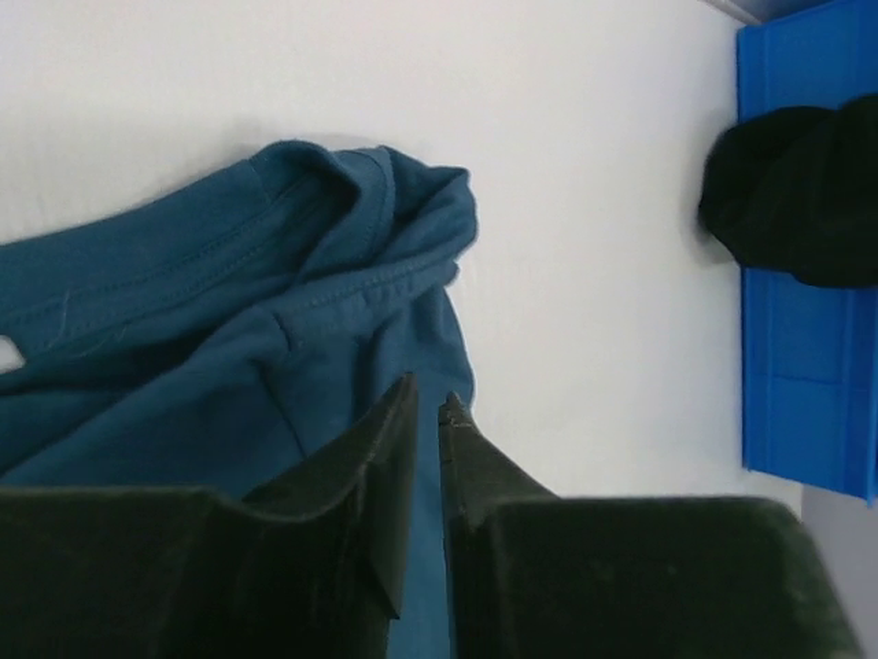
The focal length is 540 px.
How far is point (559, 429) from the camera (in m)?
0.254
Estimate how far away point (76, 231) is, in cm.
11.8
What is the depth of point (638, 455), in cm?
30.9
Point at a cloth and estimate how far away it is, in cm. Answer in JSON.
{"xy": [790, 192], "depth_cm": 29.8}
